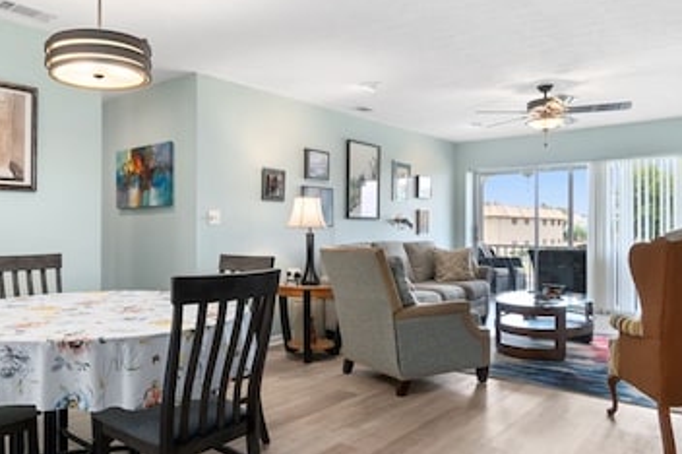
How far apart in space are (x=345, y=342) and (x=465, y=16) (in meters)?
2.32

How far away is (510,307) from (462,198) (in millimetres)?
3627

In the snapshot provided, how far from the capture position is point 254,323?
186cm

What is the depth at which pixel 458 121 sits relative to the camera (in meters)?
6.72

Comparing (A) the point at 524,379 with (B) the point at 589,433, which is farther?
(A) the point at 524,379

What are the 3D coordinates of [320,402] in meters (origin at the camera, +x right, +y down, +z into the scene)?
(-0.15, 1.10, 3.41)

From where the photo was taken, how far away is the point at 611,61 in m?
4.49

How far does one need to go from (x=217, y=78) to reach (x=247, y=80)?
10.6 inches

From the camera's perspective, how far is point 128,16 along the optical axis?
10.3ft

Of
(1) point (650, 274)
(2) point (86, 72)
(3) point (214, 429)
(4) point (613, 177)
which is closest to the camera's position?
(3) point (214, 429)

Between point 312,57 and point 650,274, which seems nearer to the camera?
point 650,274

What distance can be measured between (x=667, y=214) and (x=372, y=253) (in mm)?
4877

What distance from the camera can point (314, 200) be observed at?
4797 mm

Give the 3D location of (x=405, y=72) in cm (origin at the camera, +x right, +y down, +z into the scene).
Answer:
(50, -128, 463)

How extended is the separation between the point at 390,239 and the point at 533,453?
411 cm

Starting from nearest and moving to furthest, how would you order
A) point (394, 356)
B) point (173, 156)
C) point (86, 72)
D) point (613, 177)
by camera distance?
point (86, 72) < point (394, 356) < point (173, 156) < point (613, 177)

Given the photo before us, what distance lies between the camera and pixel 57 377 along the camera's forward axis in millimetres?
1626

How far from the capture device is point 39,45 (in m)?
3.28

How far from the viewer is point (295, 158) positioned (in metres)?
5.34

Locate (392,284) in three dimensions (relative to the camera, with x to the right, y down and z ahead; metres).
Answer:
(0.31, 0.37, 3.60)

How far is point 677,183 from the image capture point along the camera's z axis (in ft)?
22.3

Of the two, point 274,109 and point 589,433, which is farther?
point 274,109

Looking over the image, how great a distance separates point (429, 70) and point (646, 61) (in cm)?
159
